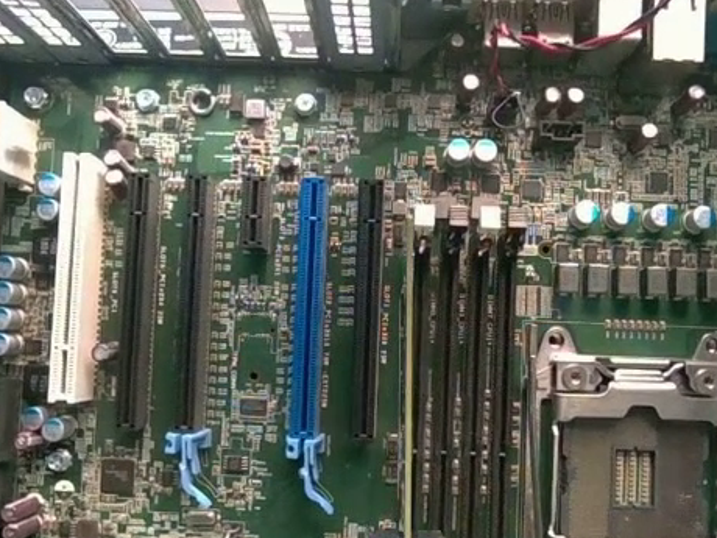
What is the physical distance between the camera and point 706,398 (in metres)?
0.206

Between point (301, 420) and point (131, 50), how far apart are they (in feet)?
0.474

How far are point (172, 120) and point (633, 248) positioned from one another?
174 millimetres

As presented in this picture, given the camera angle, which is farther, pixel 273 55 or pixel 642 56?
pixel 273 55

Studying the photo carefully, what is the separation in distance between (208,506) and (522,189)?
15.5 cm

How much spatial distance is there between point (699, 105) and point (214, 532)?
0.756 ft

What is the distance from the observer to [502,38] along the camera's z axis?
0.700ft

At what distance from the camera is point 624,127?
0.732ft

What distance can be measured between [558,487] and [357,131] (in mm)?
146

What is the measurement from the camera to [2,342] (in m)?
0.215

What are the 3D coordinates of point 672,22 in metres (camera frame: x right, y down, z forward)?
(0.101, -0.079, 0.198)

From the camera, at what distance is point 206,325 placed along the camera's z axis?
0.219m

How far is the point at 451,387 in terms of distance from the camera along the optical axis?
0.700 ft

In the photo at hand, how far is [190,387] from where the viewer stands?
0.210m

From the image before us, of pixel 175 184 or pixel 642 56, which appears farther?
pixel 175 184

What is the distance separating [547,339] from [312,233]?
9.1cm

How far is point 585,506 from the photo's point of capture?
0.674 feet

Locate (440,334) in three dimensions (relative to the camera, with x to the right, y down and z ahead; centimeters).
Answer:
(2.9, 2.3, 21.7)

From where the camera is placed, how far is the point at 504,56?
22.1 cm

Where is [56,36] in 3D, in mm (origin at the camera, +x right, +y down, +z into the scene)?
(-103, -79, 217)
